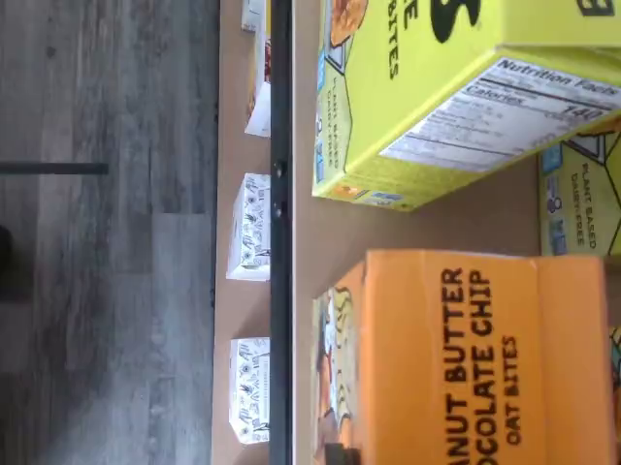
Prompt: what is distance of the spot at (68,22) to the camera
I need it in cm. Just the number.
Response: 98.9

Prompt: what's the real distance the spot at (379,200) to the spot at (206,154)
I need it in cm. Just the number.
Response: 78.4

Prompt: From where the camera stands, is the spot at (496,61) or the spot at (280,128) closer?
Response: spot at (496,61)

